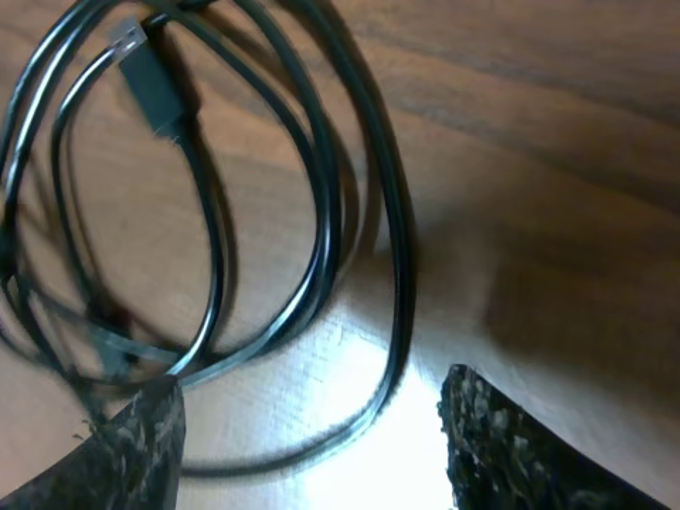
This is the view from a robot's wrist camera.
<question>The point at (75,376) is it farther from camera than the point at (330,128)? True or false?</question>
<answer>True</answer>
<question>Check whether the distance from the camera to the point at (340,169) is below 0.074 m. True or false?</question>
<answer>False</answer>
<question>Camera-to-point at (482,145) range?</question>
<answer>Approx. 0.107 m</answer>
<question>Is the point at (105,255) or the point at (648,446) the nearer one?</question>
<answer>The point at (648,446)</answer>
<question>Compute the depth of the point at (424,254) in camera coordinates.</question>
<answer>Approx. 0.115 m</answer>
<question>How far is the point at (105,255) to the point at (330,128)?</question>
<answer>Approx. 0.102 m</answer>
